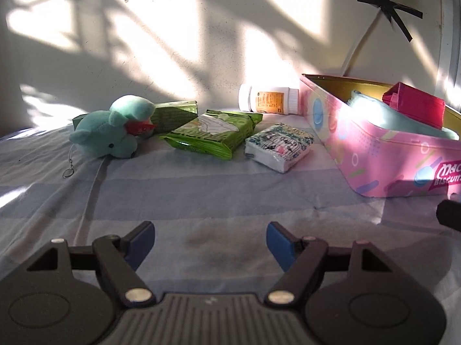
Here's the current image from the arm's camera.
If only the right half of the picture were blacked out, would the teal plush toy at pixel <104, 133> be mostly blacked out too?
no
If the teal plush toy should be pushed toward the green packet at pixel <216, 133>, do the fingers go on its left or right side in the camera image?
left
